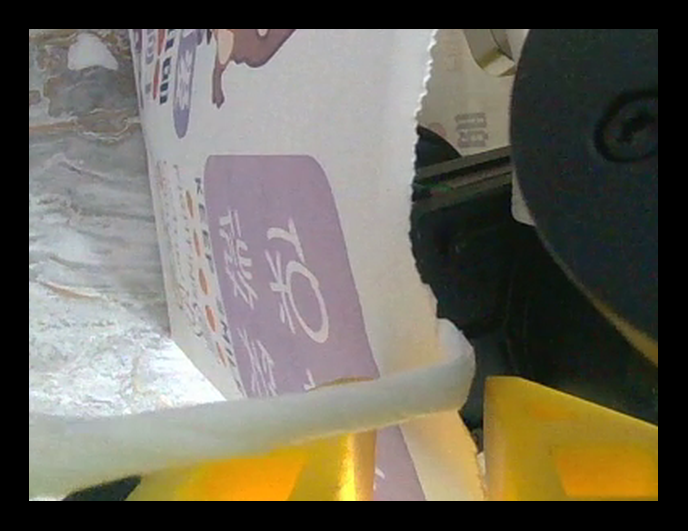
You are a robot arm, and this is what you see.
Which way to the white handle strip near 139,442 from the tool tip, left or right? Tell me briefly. Left, as far as I can tell.
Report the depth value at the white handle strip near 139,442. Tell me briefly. About 6.5 cm from the camera.
